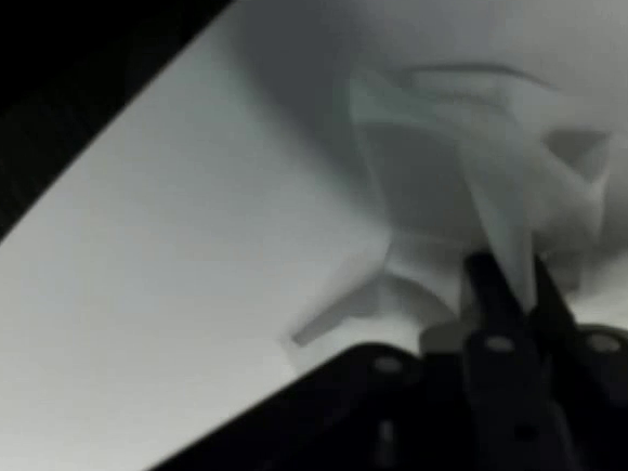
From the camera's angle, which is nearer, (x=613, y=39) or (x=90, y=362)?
(x=613, y=39)

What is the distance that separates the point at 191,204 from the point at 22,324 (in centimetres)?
5.6

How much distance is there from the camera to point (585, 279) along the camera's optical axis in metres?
0.166

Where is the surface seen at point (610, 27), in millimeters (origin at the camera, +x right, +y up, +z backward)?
(54, 38, -142)

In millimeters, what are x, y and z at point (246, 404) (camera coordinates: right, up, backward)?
(-16, -41, -196)

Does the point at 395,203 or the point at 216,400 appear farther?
the point at 216,400

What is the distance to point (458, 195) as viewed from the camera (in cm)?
16.2

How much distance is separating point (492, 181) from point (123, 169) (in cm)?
7.7

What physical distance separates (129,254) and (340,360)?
75mm

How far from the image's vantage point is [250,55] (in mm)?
155

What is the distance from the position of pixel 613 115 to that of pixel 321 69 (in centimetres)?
5.7

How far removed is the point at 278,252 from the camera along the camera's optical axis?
0.174 m

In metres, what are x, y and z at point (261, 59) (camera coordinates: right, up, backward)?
(-0.010, 0.034, -0.155)

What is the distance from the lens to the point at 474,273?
6.23 inches

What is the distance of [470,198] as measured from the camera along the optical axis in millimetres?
161

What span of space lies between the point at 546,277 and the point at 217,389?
0.085 meters

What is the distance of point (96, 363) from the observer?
196 mm

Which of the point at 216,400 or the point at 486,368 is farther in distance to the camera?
the point at 216,400

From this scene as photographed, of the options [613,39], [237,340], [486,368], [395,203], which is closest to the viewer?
[486,368]

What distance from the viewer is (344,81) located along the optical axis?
0.154m

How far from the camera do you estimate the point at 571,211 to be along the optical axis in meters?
0.159

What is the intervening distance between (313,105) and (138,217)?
0.156 feet

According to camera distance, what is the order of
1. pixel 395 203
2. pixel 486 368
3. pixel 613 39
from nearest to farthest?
pixel 486 368 < pixel 613 39 < pixel 395 203
